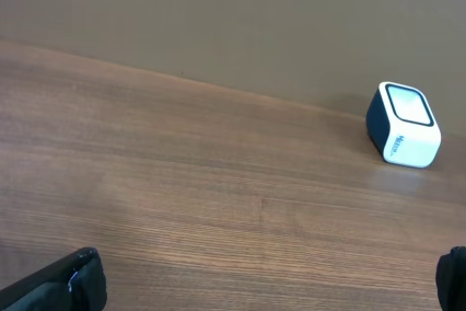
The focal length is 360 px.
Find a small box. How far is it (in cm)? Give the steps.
Location: (400, 123)
Edge pixels: (367, 117), (440, 132)
Size in pixels = sqrt((440 - 367)**2 + (132 - 117)**2) = 75 px
Real size ~ 11.5 cm
Depth = focal length * real size / size in pixels = 360 * 11.5 / 75 = 55.2 cm
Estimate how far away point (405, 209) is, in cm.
44.7
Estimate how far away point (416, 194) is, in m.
0.485
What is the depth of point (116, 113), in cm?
45.9
